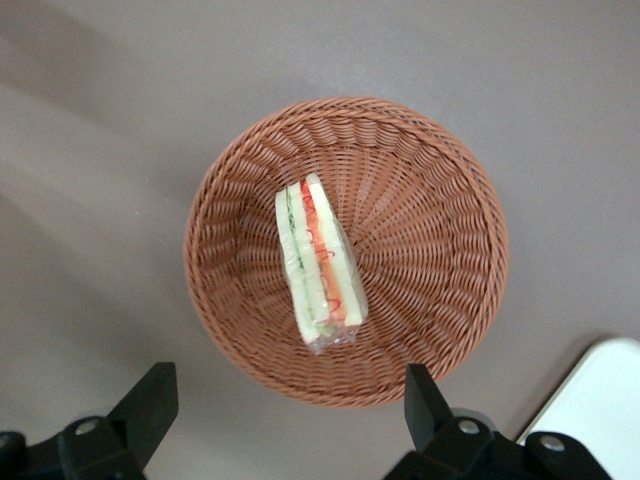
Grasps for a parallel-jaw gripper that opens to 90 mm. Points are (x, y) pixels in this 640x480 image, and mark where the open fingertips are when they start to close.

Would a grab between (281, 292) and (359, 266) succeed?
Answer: Yes

